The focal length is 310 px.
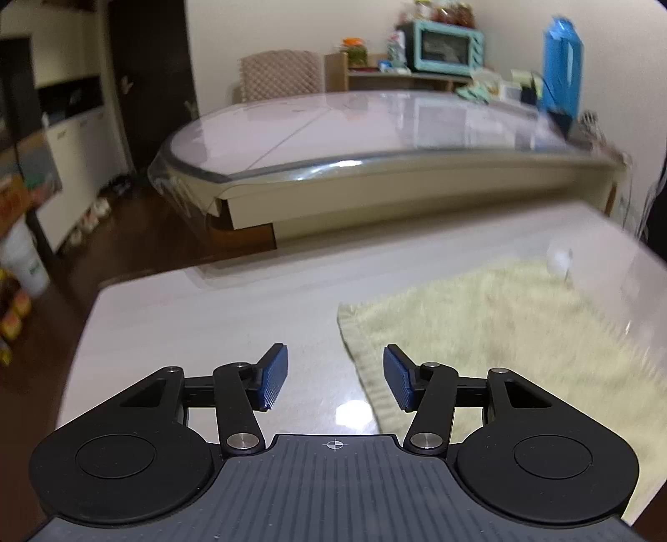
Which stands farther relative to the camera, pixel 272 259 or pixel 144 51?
pixel 144 51

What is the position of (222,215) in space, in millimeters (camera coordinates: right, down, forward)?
(-128, -67, 340)

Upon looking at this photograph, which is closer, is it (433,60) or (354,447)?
(354,447)

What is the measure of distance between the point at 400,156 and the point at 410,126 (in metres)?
0.17

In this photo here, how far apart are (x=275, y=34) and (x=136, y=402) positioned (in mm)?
1841

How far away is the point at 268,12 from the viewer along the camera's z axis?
1.22 meters

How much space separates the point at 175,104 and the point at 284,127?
9.631 feet

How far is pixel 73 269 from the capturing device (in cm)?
151.2

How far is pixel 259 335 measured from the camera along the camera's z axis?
0.847 ft

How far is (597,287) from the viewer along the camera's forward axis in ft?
0.90

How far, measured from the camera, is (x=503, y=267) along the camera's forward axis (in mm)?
315

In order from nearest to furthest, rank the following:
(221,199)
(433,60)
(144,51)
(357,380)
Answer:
(357,380) < (221,199) < (433,60) < (144,51)

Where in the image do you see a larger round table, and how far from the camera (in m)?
(354, 129), 0.441 m

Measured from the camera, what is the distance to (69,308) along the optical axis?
4.010 feet

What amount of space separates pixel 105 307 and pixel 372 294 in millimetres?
301

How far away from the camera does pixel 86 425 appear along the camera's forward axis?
0.05 meters

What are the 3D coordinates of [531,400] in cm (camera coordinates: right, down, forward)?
(5.7, 3.7, 7.1)

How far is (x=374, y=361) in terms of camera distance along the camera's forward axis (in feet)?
0.76
